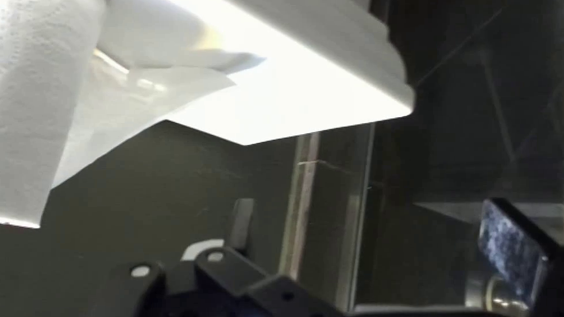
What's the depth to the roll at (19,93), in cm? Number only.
19.2
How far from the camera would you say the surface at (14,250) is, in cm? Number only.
34.0
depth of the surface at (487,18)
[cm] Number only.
59.7
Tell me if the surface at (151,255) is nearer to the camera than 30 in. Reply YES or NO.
YES
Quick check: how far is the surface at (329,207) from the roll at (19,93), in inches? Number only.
16.2
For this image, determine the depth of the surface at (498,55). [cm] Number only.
59.2
